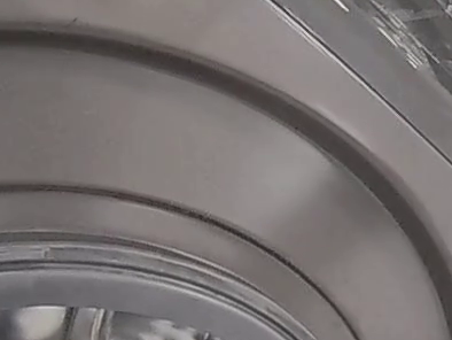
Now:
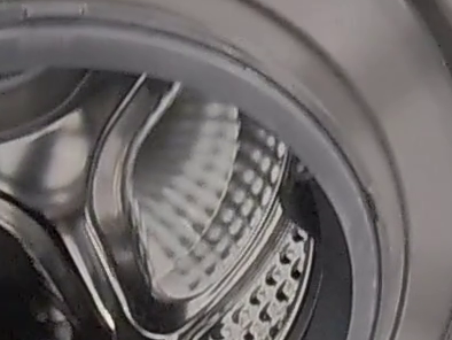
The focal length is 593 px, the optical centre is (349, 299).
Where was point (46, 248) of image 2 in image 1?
out of view
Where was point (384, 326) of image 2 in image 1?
out of view
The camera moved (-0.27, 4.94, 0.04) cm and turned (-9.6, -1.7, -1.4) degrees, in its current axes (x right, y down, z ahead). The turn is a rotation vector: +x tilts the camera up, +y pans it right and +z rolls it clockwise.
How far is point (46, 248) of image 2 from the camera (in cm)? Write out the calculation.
Match in image 1: out of view, so can't triangulate
Estimated depth ≈ 50.4 cm
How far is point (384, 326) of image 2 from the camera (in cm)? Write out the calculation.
Match in image 1: out of view, so can't triangulate
Estimated depth ≈ 34.8 cm
